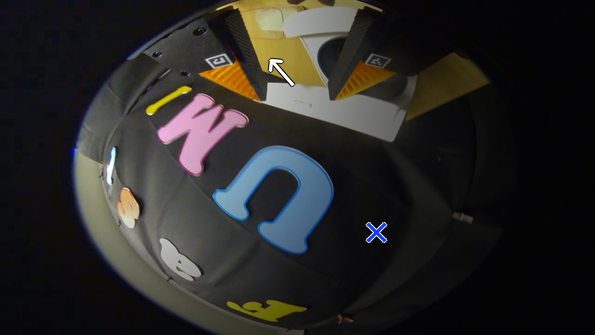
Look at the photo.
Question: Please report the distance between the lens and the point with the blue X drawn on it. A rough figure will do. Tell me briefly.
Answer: 16 inches or so.

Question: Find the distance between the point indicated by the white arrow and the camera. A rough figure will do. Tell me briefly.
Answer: It's 20 inches away.

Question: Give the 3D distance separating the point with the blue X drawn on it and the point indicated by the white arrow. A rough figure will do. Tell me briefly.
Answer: It comes to 36 inches.

